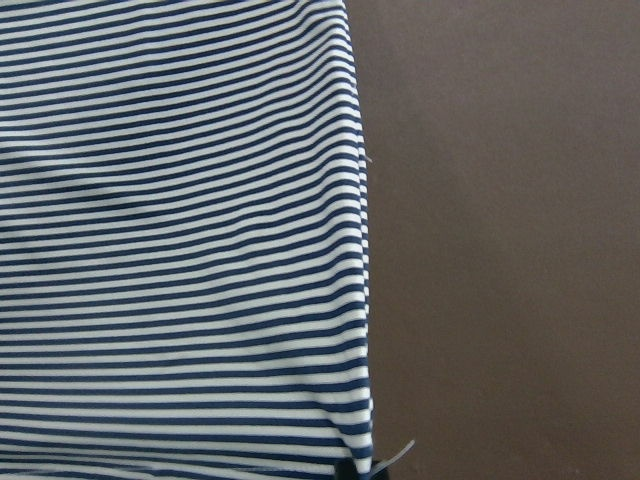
[request] Please report the distance between the lens and point [383, 43]. I need it in mm. Return JSON.
[reply] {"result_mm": 236}
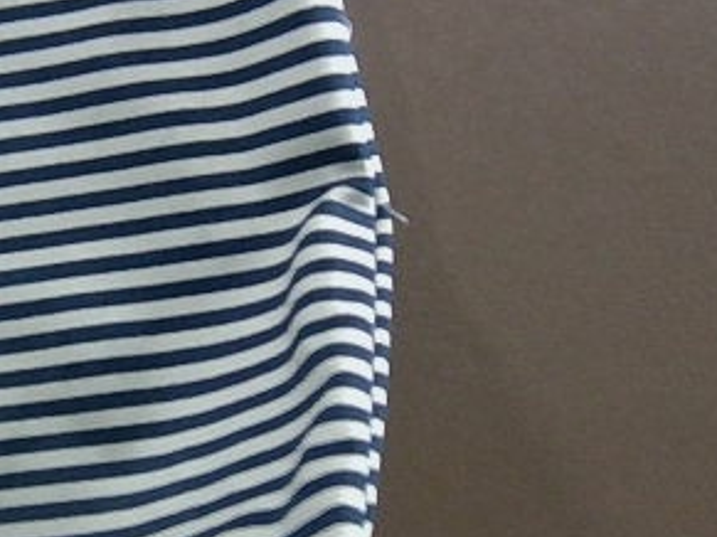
[request] Please report the distance between the lens and point [102, 220]. I need it in mm. Return JSON.
[reply] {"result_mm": 211}
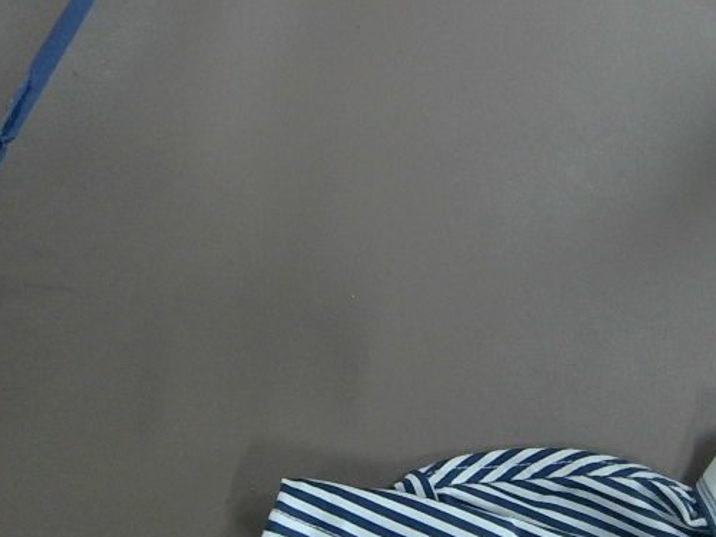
[request] Please report the distance between the lens and point [346, 233]. I need it in mm. Return JSON.
[reply] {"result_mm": 282}
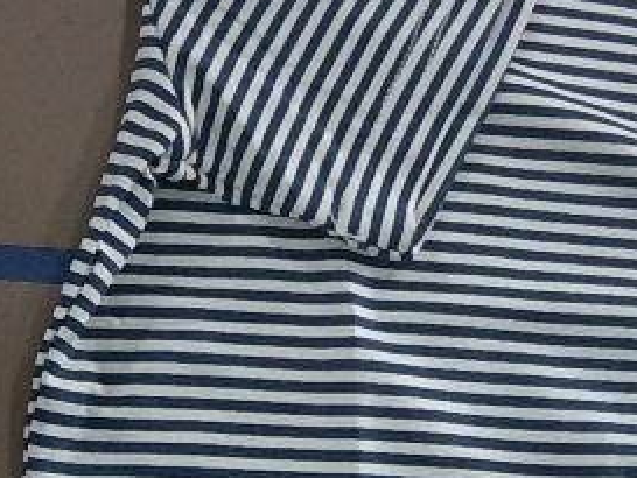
[request] Please report the distance between the lens and point [442, 136]. I need it in mm. Return JSON.
[reply] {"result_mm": 317}
